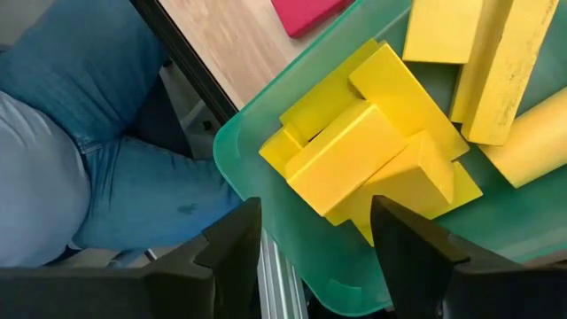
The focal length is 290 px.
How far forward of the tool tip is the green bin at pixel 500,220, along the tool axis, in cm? 4.2 centimeters
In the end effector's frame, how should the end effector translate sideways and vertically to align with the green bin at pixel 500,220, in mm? right: 108 millimeters, then down: 31 millimeters
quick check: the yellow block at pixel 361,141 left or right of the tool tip right
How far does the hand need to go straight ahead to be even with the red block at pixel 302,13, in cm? 10.3 centimeters
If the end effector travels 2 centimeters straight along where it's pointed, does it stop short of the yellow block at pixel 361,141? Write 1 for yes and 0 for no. 1
